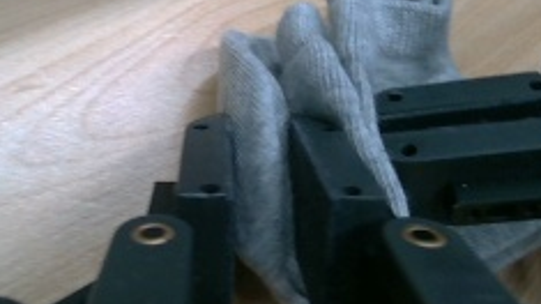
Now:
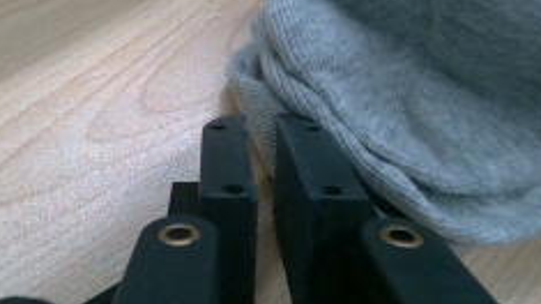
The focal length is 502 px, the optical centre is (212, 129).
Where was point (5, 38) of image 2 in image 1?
out of view
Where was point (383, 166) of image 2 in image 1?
hidden
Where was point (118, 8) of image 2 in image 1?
[67, 9]
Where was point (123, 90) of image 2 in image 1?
[61, 107]
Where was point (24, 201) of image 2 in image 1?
out of view
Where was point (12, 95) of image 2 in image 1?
out of view
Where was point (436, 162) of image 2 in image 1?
moved
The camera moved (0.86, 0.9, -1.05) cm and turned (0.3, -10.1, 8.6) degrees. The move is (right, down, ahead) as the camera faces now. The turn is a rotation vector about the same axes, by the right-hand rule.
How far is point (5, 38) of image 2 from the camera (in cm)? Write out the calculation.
In image 1: out of view, so can't triangulate
Estimated depth: about 13.0 cm
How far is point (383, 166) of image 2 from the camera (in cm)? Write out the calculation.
In image 1: hidden, so can't triangulate
Estimated depth: about 9.0 cm
